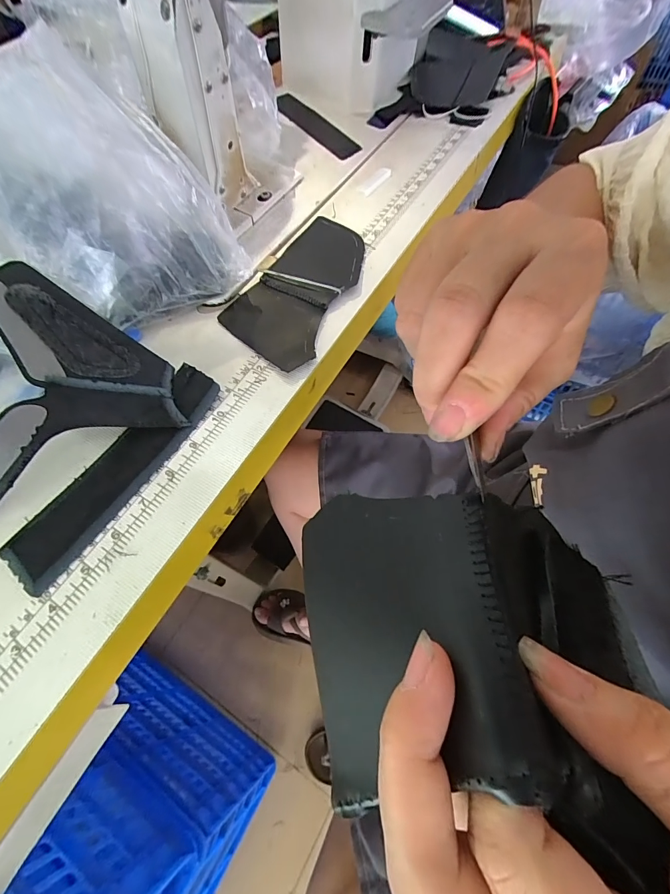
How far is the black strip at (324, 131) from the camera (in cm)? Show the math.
Edge pixels: (277, 96), (353, 155)
Actual size ≈ 12.1 cm
Size in pixels = √((353 - 277)² + (155 - 96)²) = 96 px
Focal length ≈ 370 px
Distance from the camera = focal length · actual size / size in pixels = 370 · 12.1 / 96 = 46.6 cm
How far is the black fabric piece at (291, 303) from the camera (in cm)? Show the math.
Edge pixels: (251, 350), (362, 239)
Actual size ≈ 14.3 cm
Size in pixels = √((362 - 251)² + (350 - 239)²) = 157 px
Distance from the camera = focal length · actual size / size in pixels = 370 · 14.3 / 157 = 33.7 cm
